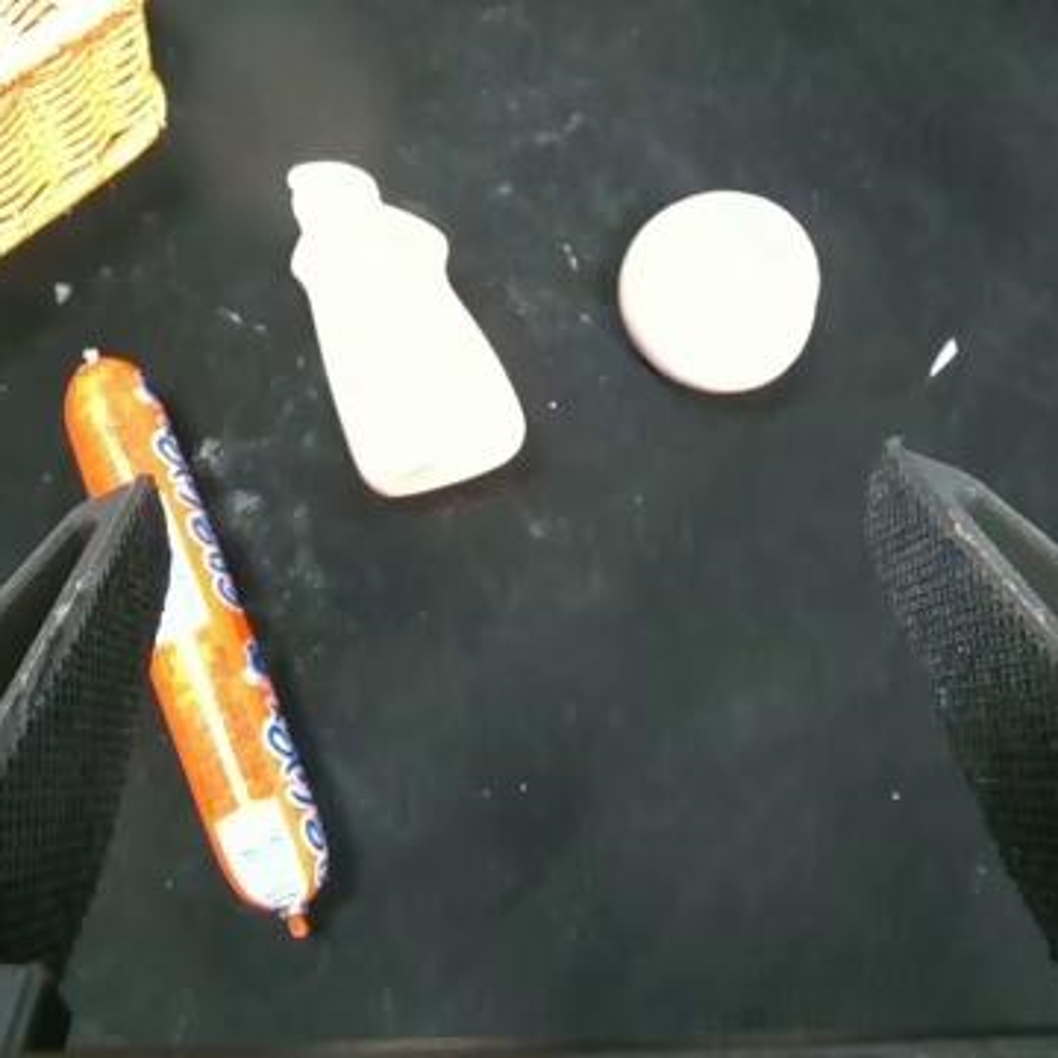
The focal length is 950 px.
If a robot correctly reported which side of the pale round bun the orange sausage is on, what did it report, left or right?
a: left b: right
a
If the pale round bun and the pink bottle @ <398, 371> were accidentally swapped, on which side of the pink bottle @ <398, 371> would the pale round bun then be, left or right?
a: left b: right
a
Suppose a camera move to centre the orange sausage is too small. Which side of centre will the orange sausage still be on, right or left?
a: left b: right
a
